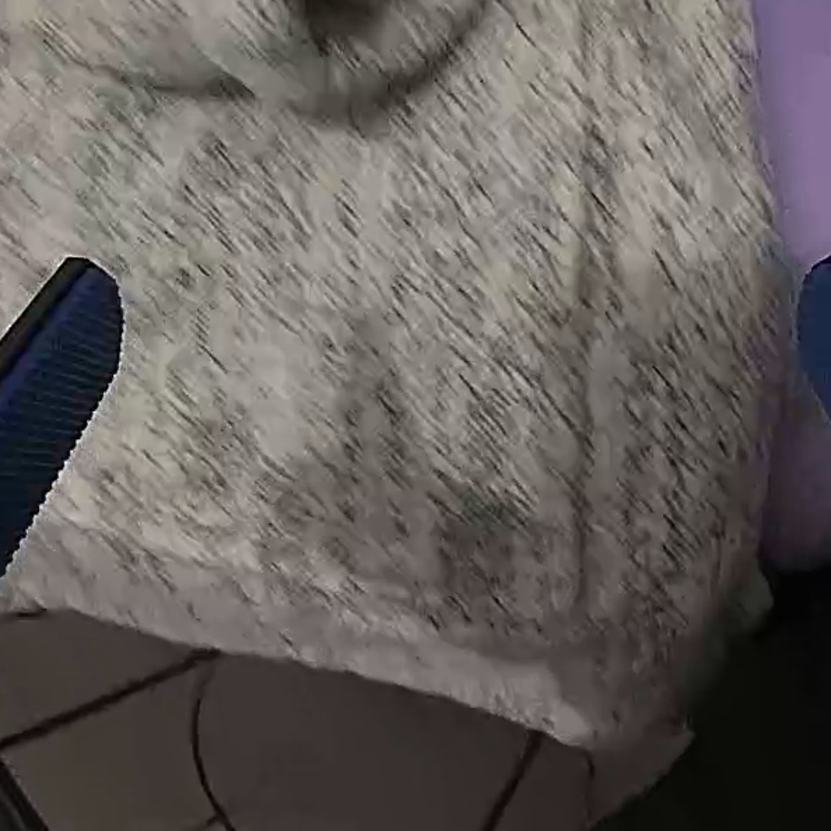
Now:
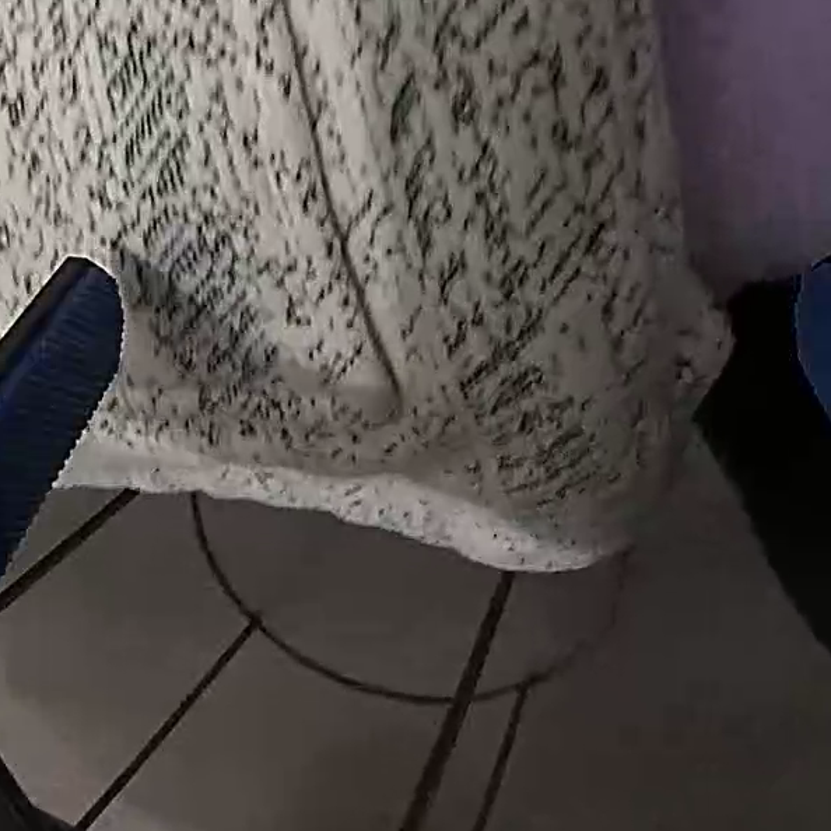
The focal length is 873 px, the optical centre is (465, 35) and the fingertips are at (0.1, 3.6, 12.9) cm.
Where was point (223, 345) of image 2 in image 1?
[482, 567]
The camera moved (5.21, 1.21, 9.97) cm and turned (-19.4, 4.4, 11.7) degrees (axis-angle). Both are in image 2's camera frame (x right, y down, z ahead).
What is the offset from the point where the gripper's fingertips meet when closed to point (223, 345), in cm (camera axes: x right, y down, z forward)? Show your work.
Match in image 1: (482, 567)
Lens distortion: too large to triangulate
Estimated depth ≈ 10.9 cm
Right of the camera ≈ -3.3 cm
Down from the camera ≈ 4.2 cm
From the fingertips = (right, down, depth) - fingertips = (-3.3, 4.2, 10.9) - (0.1, 3.6, 12.9) = (-3.4, 0.6, -2.0) cm
Would closing now pinch that exact spot? maybe
